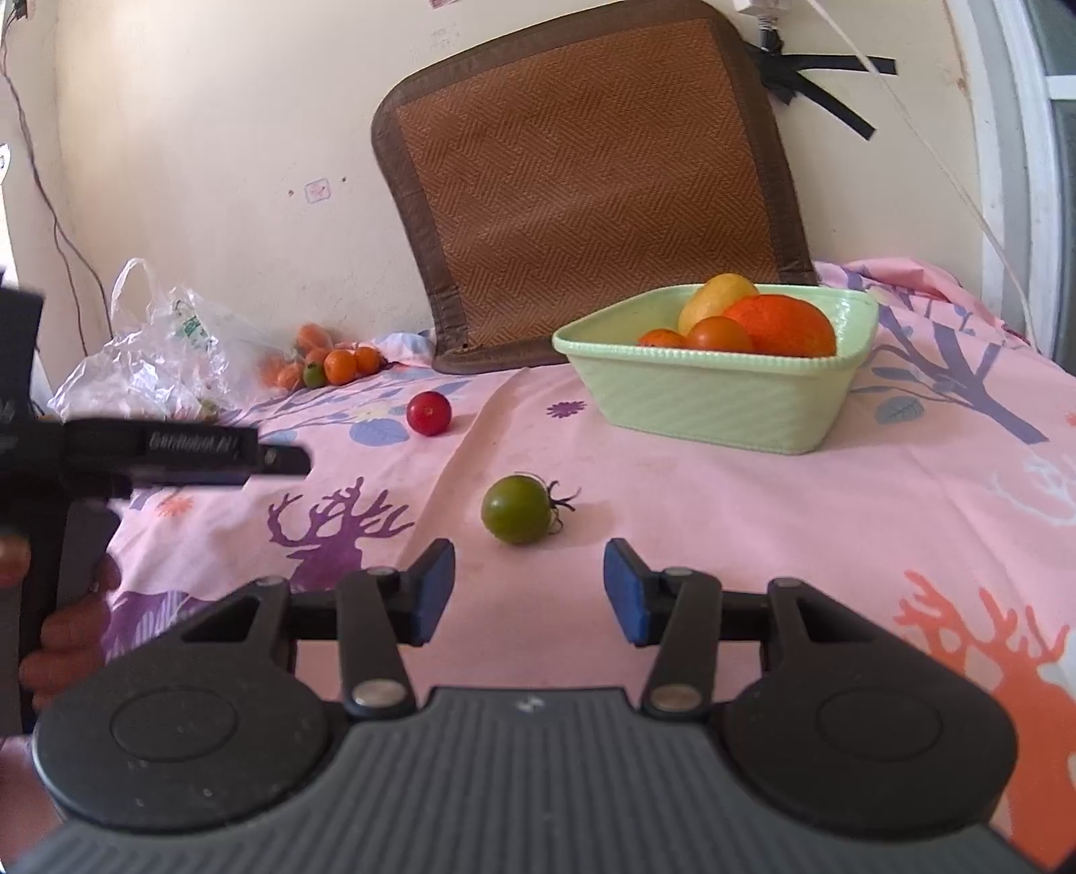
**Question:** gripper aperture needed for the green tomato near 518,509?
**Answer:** 1.2 inches, roughly.

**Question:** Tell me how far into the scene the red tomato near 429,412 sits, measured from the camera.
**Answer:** Its depth is about 12.3 inches.

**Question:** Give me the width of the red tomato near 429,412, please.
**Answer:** 1.2 inches

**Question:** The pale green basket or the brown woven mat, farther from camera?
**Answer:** The brown woven mat is the more distant one.

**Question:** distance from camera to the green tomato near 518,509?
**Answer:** Looks like 7.7 inches.

